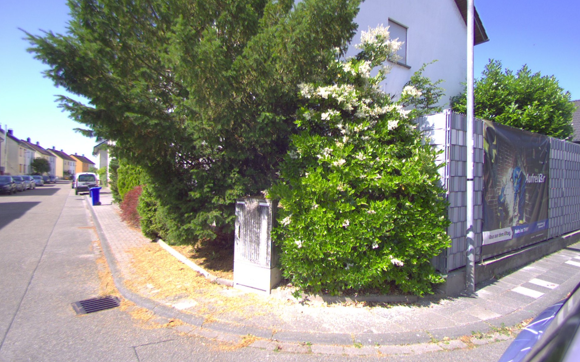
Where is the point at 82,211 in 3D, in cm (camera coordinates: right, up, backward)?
(-945, -131, -1388)

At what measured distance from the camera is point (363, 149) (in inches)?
146

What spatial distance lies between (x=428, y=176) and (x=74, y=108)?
476 centimetres

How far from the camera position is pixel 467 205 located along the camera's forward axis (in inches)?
167

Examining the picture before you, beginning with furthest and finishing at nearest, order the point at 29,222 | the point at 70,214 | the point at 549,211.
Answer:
the point at 70,214
the point at 29,222
the point at 549,211

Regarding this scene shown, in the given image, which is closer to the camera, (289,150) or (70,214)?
(289,150)

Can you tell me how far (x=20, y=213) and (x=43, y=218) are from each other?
1901 mm

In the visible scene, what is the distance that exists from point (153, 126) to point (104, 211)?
38.2 feet

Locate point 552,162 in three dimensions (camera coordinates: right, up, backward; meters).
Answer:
(5.34, 0.37, -6.27)

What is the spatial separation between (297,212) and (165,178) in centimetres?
222

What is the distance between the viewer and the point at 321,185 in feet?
11.2

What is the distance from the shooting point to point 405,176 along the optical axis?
12.0ft

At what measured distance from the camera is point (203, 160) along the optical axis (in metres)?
5.19

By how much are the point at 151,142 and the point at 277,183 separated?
178 cm

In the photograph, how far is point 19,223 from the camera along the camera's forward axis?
9947 millimetres

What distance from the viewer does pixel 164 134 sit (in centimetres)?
387

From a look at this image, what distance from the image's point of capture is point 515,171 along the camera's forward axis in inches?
205

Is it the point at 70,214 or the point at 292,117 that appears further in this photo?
the point at 70,214

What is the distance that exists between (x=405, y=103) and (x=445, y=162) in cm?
97

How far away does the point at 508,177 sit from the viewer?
16.5 feet

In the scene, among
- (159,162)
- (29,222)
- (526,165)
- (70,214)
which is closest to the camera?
(159,162)

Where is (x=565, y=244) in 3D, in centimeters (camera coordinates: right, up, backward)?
(595, -133, -666)

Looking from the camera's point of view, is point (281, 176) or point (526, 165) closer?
point (281, 176)
